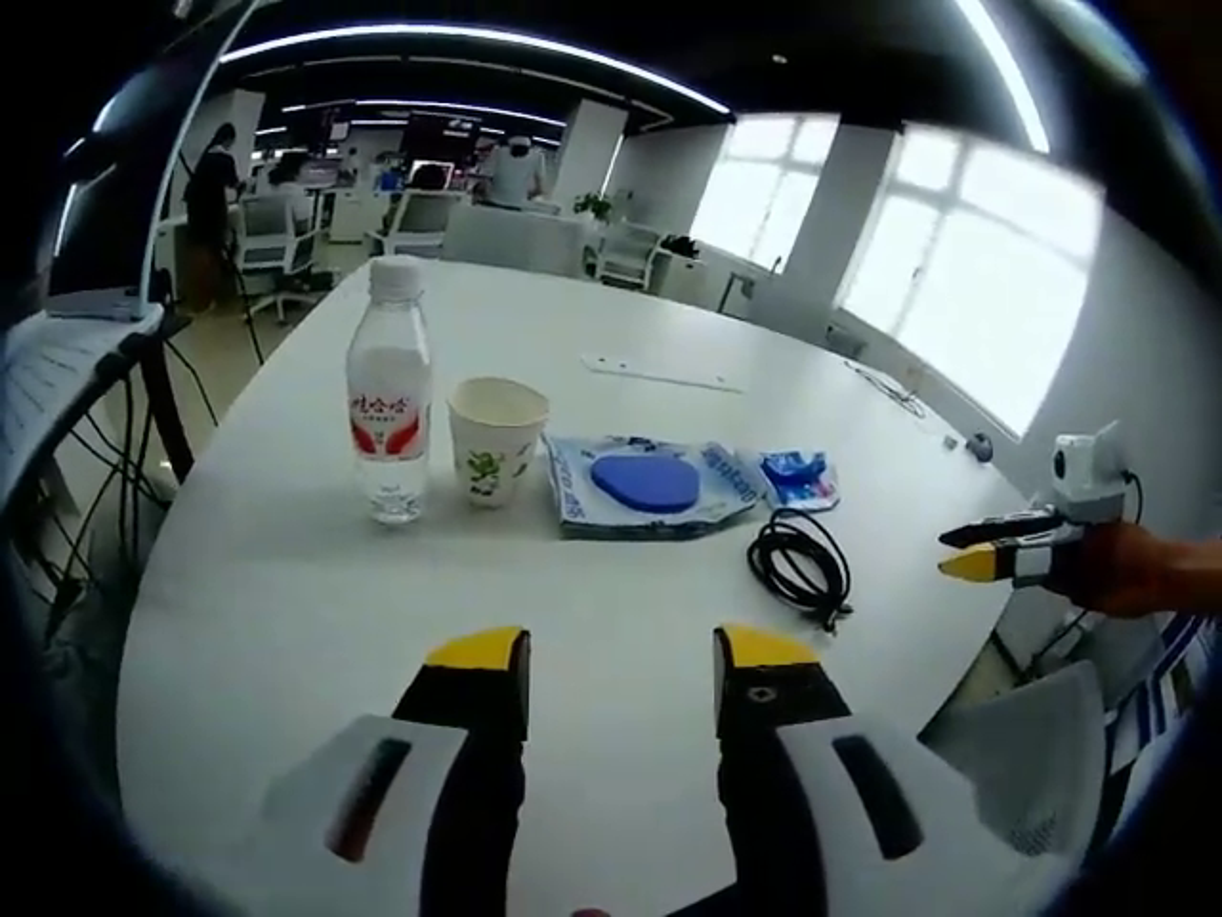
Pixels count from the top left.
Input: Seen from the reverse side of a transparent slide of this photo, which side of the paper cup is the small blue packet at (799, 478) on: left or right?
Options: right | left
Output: left
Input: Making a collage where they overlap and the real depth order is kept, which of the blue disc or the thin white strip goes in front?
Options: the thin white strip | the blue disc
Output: the blue disc
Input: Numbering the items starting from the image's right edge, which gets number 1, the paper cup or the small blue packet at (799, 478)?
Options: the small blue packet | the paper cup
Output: the small blue packet
